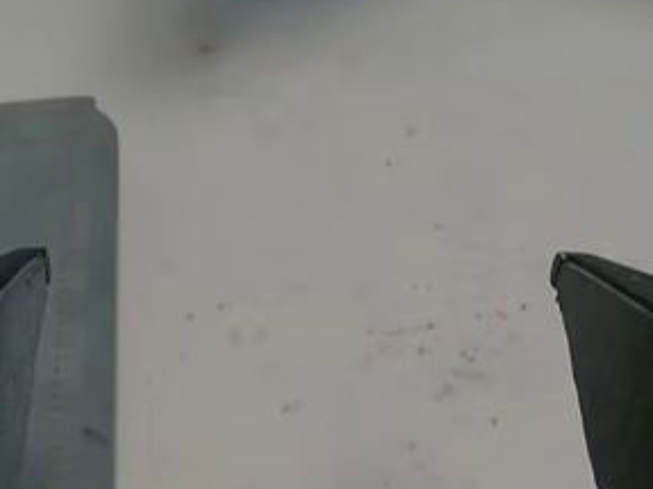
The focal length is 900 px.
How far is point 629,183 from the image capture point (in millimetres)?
275

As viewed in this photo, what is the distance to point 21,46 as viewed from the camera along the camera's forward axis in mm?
329

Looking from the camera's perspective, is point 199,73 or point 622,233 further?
point 199,73

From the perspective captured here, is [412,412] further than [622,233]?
No

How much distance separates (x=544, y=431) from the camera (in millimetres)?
211

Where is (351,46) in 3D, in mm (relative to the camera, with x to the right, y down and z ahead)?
(9, -73, 329)

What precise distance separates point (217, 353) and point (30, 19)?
190 millimetres

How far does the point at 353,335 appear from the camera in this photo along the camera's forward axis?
230 millimetres

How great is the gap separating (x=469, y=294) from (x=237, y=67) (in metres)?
0.130

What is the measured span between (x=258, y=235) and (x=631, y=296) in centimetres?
16.0

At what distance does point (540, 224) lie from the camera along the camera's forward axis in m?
0.261

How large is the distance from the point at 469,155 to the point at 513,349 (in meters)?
0.077

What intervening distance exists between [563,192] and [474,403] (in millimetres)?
84

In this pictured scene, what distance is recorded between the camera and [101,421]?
188mm

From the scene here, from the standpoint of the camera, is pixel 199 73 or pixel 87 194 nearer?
pixel 87 194

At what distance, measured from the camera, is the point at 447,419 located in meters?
0.212

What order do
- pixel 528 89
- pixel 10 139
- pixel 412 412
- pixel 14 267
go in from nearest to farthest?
pixel 14 267 → pixel 412 412 → pixel 10 139 → pixel 528 89

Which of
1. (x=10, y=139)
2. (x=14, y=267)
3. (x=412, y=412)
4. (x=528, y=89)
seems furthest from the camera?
(x=528, y=89)

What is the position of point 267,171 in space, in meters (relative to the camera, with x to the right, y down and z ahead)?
(-0.019, -0.023, 0.276)

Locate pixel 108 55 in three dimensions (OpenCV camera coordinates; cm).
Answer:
(-8.1, -7.1, 32.4)

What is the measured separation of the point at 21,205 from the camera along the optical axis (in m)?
0.224

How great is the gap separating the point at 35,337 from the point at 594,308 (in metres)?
0.068

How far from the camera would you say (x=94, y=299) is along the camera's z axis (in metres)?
0.206
